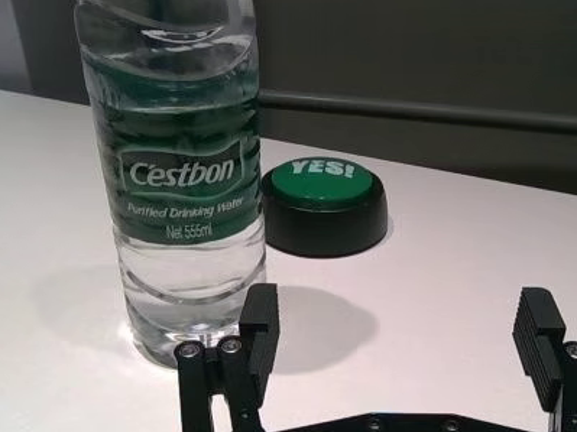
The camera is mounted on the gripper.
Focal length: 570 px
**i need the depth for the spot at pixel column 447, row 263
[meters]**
0.337 meters.

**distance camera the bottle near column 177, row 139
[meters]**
0.211 meters.

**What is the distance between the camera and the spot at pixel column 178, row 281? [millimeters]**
242 millimeters.

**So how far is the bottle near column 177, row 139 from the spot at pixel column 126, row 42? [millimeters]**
36 millimeters.

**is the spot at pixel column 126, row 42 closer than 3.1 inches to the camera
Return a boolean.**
False

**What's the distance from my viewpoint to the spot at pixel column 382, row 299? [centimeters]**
30.7 centimeters.

